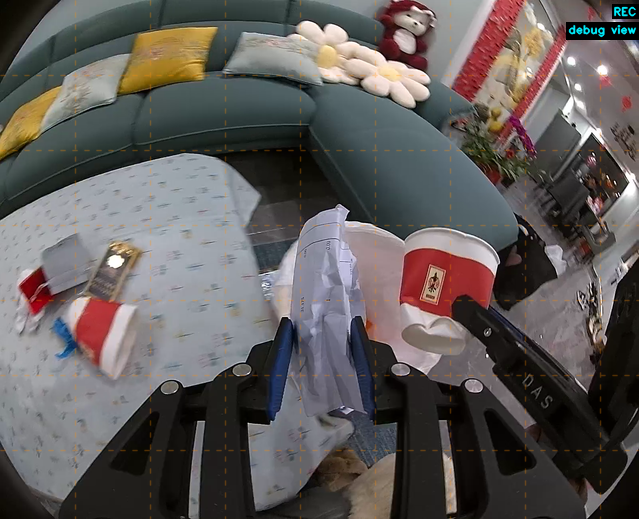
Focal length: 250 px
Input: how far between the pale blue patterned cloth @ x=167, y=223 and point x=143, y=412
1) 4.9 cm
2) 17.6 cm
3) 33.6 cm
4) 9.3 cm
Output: 3
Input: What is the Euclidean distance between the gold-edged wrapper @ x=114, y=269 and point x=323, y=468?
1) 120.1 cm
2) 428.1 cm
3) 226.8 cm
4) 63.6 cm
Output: 4
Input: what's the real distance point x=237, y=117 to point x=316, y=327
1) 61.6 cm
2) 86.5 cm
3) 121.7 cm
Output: 2
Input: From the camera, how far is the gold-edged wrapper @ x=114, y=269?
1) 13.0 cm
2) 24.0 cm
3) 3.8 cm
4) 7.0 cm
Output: 2
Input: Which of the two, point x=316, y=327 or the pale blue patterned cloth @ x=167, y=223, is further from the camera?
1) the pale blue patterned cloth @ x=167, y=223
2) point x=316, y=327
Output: 1
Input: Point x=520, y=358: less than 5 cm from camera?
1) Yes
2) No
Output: 2
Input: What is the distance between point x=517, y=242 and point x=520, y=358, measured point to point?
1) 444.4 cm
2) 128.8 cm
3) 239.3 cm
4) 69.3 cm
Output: 2
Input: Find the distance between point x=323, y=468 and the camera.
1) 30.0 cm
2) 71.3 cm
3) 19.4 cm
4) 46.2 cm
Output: 4
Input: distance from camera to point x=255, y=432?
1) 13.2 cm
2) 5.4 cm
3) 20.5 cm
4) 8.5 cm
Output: 3
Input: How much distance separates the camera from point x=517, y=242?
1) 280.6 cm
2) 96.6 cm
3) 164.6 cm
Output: 2
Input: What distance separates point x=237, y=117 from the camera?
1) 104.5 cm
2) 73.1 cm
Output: 2
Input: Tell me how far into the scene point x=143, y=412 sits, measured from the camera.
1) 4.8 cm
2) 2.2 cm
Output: 1
